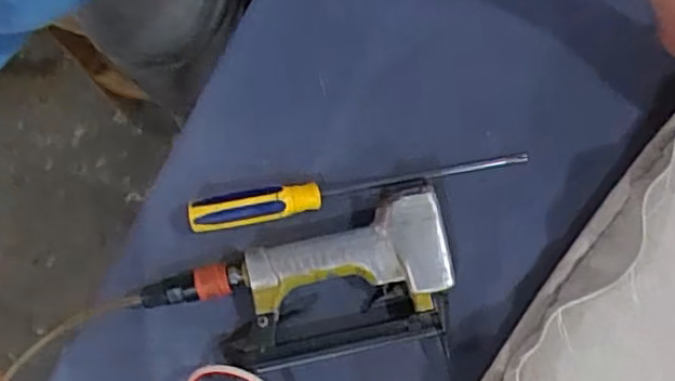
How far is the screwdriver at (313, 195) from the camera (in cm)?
60.4
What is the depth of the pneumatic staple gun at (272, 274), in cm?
57.7
